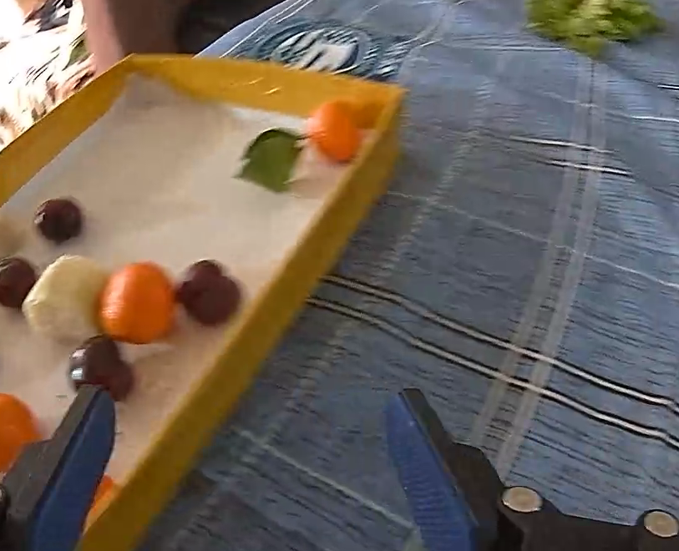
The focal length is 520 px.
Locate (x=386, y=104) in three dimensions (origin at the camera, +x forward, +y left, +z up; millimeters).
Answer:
(297, -30, 102)

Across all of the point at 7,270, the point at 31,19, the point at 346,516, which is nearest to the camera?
the point at 346,516

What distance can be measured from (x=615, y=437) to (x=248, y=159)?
236 millimetres

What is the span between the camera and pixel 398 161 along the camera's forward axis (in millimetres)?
307

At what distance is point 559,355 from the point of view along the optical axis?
0.210m

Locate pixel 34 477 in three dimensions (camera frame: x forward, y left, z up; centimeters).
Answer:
(7.1, 5.0, -3.6)

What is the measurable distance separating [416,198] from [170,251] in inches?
5.50

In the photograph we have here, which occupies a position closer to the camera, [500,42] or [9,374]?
[9,374]

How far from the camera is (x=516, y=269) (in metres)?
0.245

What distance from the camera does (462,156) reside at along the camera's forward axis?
309 millimetres

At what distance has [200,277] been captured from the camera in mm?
221

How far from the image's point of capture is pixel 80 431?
87 mm

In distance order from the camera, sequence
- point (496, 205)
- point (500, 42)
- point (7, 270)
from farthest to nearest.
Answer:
point (500, 42)
point (496, 205)
point (7, 270)

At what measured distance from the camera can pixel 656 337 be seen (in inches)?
8.20

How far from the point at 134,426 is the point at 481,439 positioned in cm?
14.2

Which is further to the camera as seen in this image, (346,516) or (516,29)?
(516,29)

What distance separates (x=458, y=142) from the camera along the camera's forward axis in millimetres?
319

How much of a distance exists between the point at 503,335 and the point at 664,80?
12.62 inches

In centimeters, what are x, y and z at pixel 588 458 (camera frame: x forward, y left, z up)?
(17.6, -10.0, -7.1)

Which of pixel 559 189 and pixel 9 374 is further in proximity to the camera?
pixel 559 189

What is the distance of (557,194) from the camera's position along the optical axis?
278 millimetres

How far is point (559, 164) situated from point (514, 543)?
26.8 centimetres

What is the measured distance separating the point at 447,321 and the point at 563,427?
7.2cm
